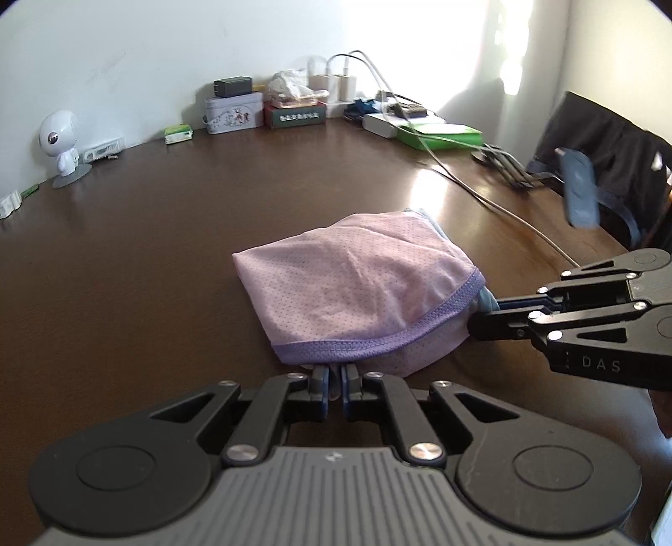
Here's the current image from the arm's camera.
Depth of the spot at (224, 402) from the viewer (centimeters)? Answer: ~7.8 centimeters
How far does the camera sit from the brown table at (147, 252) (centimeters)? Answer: ~24.2 centimeters
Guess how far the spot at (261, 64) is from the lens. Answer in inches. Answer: ~19.6 inches
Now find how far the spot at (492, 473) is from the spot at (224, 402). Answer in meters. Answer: ~0.069 meters
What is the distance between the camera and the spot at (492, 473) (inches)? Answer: ~1.9 inches
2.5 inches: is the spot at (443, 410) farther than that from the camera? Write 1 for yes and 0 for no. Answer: 1
